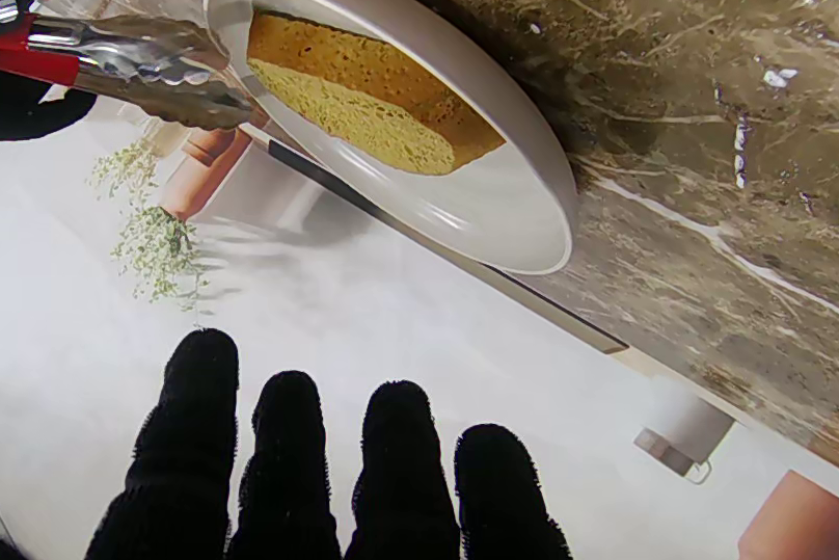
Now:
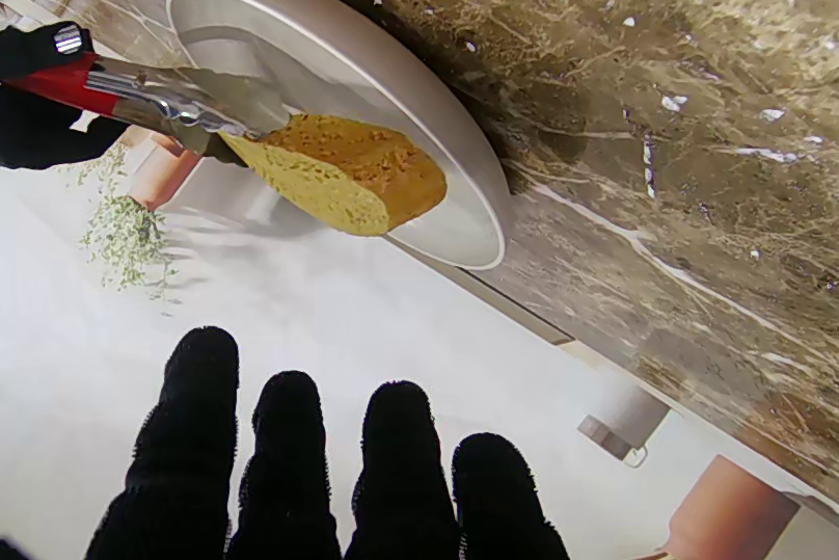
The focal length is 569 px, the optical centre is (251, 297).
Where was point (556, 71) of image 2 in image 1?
[635, 49]
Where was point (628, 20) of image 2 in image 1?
out of view
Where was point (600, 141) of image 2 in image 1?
[683, 127]
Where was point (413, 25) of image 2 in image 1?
[470, 9]
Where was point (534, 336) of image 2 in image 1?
[583, 344]
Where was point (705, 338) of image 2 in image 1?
[790, 343]
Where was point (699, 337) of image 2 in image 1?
[782, 342]
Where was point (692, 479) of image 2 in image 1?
[762, 496]
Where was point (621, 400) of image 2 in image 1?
[680, 411]
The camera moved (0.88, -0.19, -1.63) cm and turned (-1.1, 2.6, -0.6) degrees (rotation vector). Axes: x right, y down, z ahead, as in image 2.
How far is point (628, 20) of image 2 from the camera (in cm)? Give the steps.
Same point in image 1: out of view, so can't triangulate
Estimated depth ≈ 16.9 cm
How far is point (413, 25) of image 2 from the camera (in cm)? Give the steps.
Same point in image 1: (470, 9)
Lens distortion: small
Without the rotation = (470, 9) rotated by (1.1, -2.6, 0.6) degrees = (446, 2)
Disparity in x = 446 - 413 = 33 px
Pixels from centre = 446 - 251 = 195 px
Depth = (focal length * move right - pixels from centre * move ahead) / disparity = (569 * 0.88 - 195 * (-1.63)) / 33 = (500.72 - (-317.85)) / 33 = 818.57 / 33 = 24.8 cm
